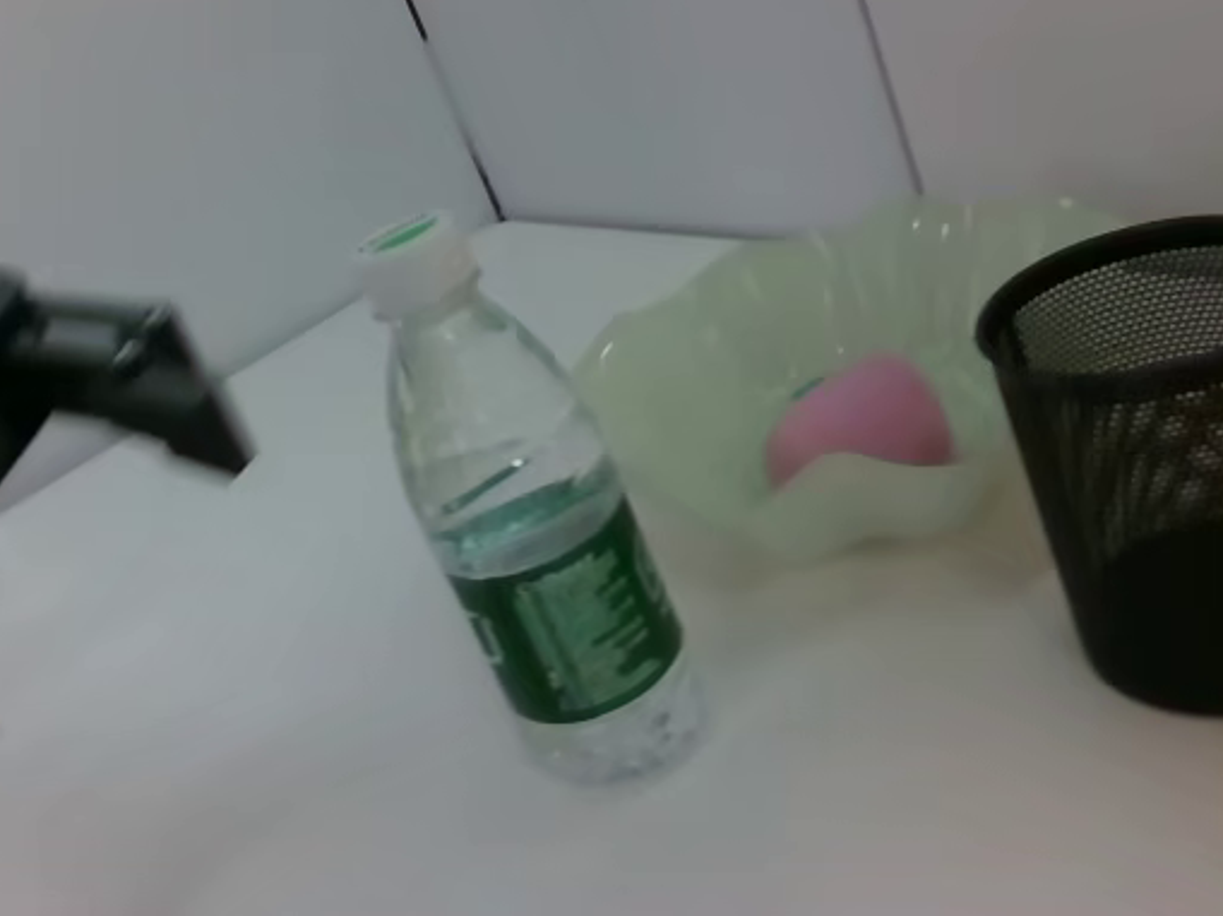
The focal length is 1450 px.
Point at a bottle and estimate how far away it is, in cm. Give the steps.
Location: (539, 532)
Endpoints: (392, 226), (644, 772)
Size in pixels = √((644 - 392)² + (772 - 226)²) = 601 px
True size ≈ 17.8 cm
Depth = focal length · true size / size in pixels = 1450 · 17.8 / 601 = 42.9 cm
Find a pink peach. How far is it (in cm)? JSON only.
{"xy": [863, 419], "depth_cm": 48.6}
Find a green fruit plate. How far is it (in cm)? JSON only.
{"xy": [695, 397], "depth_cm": 59.3}
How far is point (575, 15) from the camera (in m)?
0.829
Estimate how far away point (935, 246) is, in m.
0.593
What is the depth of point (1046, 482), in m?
0.373
